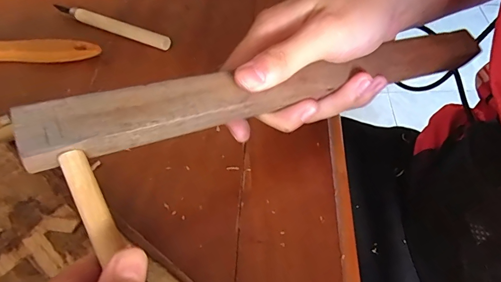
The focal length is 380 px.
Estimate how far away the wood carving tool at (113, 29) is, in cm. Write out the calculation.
Edge pixels: (54, 7), (171, 45)
Actual size across the view ≈ 11.8 cm
Size in pixels = √((171 - 54)² + (45 - 7)²) = 123 px
Depth = focal length · actual size / size in pixels = 380 · 11.8 / 123 = 36.5 cm
